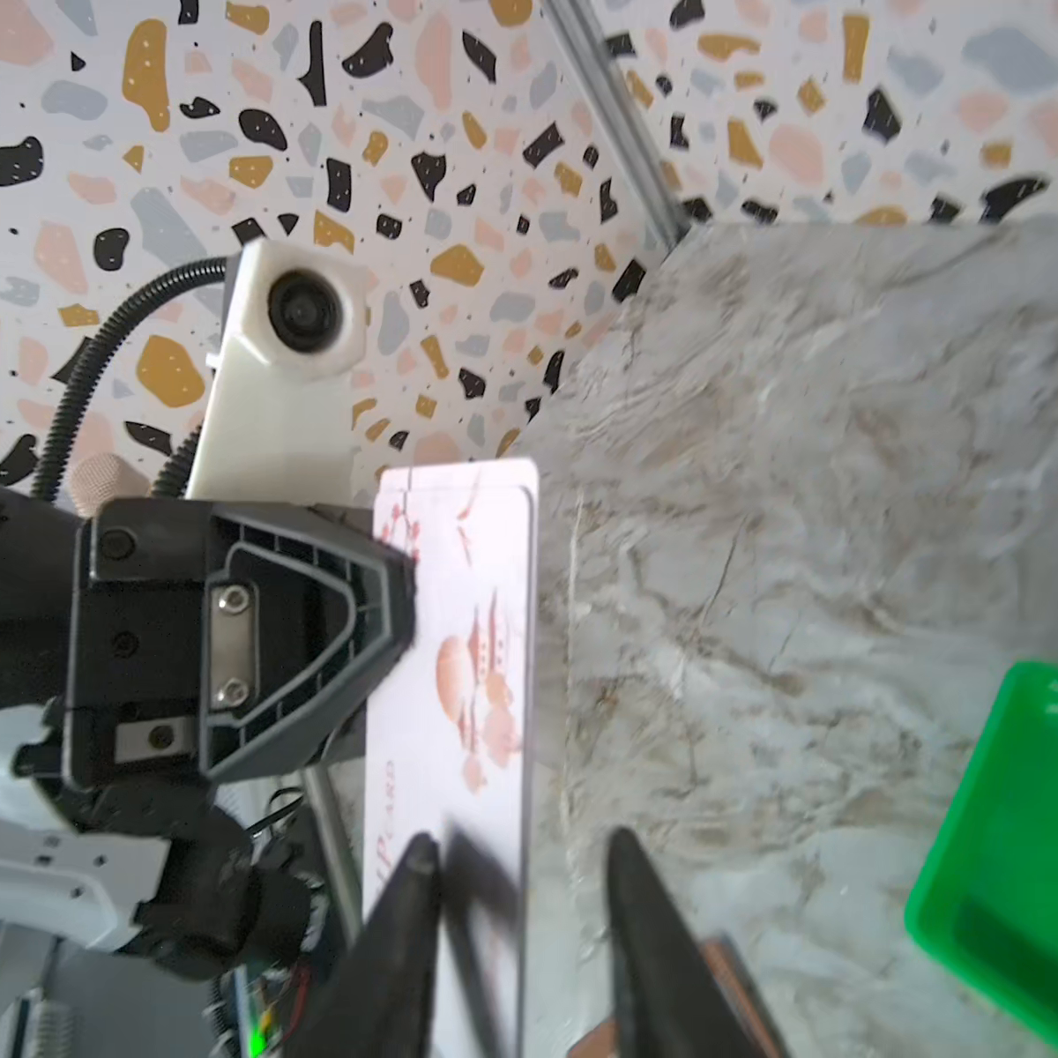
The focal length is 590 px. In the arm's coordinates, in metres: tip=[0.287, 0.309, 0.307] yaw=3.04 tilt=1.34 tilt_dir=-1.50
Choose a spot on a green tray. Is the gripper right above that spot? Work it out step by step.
Green tray: pixel (1038, 787)
Going straight down, the gripper lands at: (517, 862)
Gap right in the picture ≈ 0.101 m
Gap up in the picture ≈ 0.087 m
Picture right, in the arm's axes = (cos(yaw), sin(yaw)) = (cos(3.04), sin(3.04)) = (-0.995, 0.101)
Picture up, in the arm's axes = (-sin(yaw), cos(yaw)) = (-0.101, -0.995)
Move = gap right × picture right + gap up × picture up = 0.101 × (-0.995, 0.101) + 0.087 × (-0.101, -0.995) = (-0.109, -0.076) m
Goal = tip + move = (0.287, 0.309) + (-0.109, -0.076) = (0.178, 0.233) m
Length of the move = √((-0.109)² + (-0.076)²) = 0.133 m
Lined up (within 0.02 m)? 0.133 ≥ 0.02, so no
